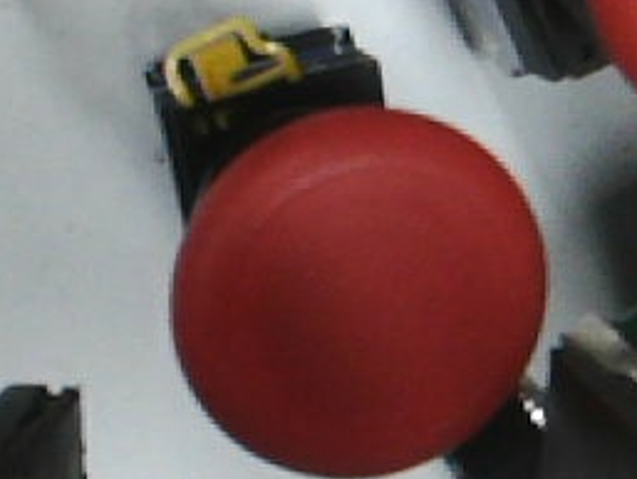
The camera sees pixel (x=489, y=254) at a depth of 12 centimetres.
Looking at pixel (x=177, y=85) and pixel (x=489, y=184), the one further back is pixel (x=177, y=85).
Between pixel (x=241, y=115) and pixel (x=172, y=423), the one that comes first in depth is pixel (x=241, y=115).
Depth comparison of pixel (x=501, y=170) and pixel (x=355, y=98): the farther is pixel (x=355, y=98).
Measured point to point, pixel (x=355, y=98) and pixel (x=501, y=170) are 4 centimetres apart.
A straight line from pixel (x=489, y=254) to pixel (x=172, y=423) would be 9 centimetres long.
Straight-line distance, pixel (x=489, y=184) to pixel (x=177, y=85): 5 centimetres.
